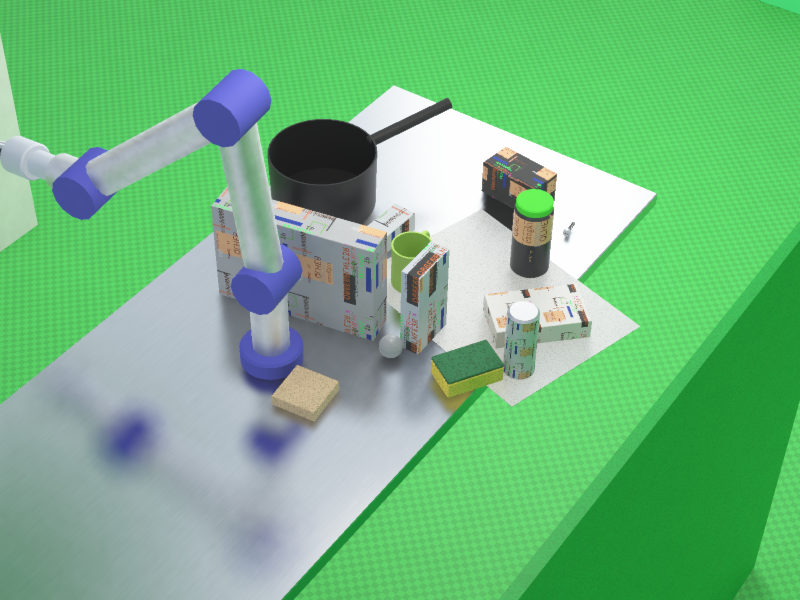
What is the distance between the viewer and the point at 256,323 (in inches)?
96.35

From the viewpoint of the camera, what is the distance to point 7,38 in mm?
4830

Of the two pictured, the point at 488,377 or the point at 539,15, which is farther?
the point at 539,15

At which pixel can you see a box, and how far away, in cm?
(424, 297), 247.4 cm

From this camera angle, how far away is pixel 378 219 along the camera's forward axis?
274.4 centimetres

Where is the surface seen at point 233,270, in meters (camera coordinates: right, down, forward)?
(-0.284, -0.050, 2.597)

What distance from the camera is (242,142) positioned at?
7.272 feet

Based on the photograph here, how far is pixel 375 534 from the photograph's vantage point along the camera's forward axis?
3386mm

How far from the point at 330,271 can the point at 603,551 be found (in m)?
0.670

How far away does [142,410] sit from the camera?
244.7 cm

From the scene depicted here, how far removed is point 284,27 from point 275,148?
85.55 inches

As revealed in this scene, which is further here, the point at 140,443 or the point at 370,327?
the point at 370,327

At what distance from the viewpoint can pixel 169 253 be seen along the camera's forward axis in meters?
4.076

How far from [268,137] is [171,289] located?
73.17 inches

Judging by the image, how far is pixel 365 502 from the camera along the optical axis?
2.312m

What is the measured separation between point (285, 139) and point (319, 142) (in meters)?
0.074

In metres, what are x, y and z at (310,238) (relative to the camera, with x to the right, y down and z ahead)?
(-0.145, -0.100, 2.472)
